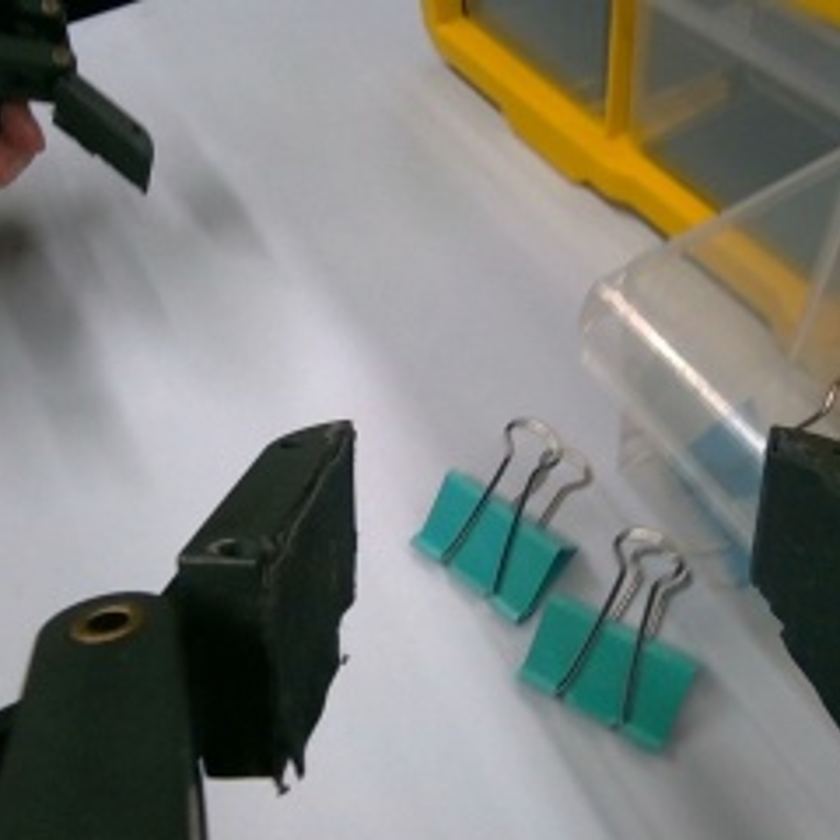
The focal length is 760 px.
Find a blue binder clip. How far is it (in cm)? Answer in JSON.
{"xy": [505, 554], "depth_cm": 21.7}
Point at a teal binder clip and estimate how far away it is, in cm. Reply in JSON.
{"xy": [621, 673], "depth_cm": 19.7}
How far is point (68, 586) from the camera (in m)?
0.238
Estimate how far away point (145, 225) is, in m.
0.333
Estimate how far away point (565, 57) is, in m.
0.311
